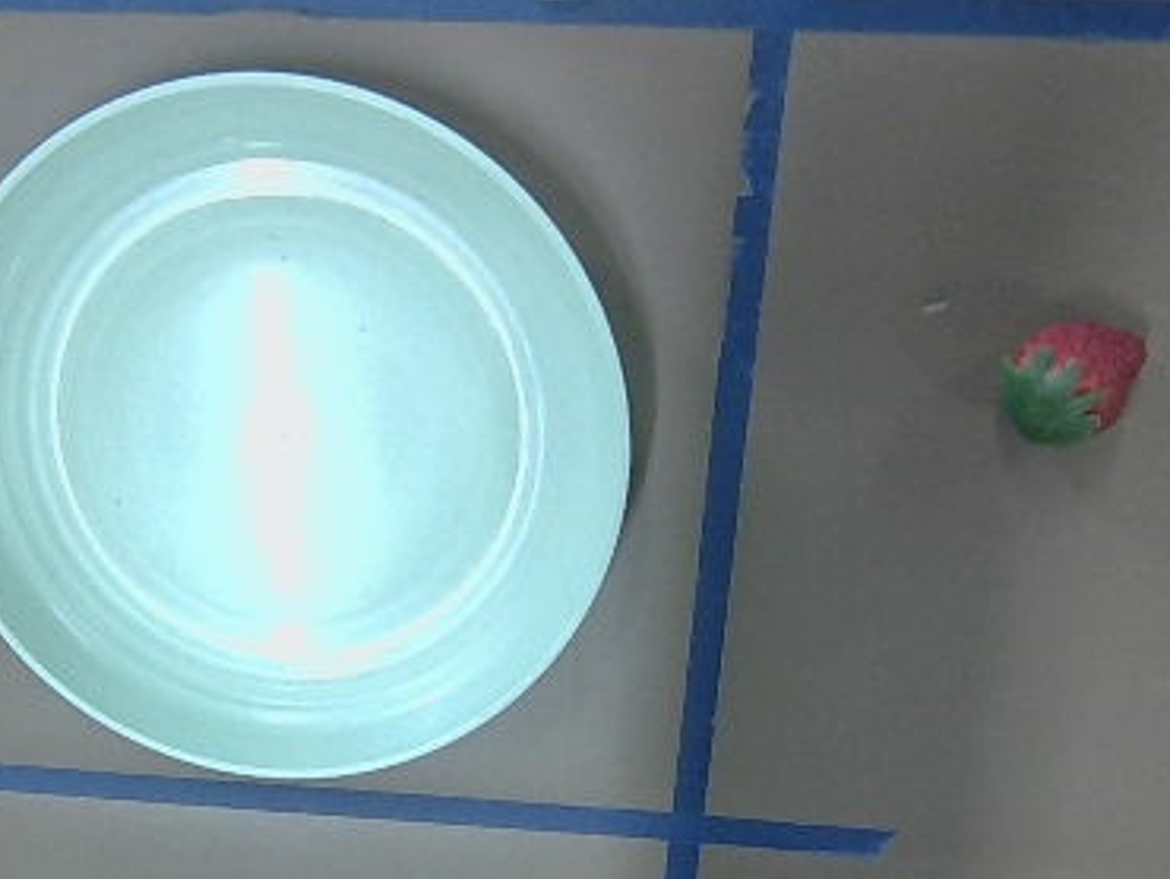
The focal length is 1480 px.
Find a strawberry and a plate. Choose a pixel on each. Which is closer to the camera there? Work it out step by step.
Strawberry: pixel (1073, 374), depth ≈ 37.3 cm
Plate: pixel (276, 384), depth ≈ 41.8 cm
Compare the depths: 37.3 < 41.8
Answer: strawberry
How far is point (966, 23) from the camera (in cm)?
37.2
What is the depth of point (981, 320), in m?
0.398
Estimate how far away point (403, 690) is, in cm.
43.7
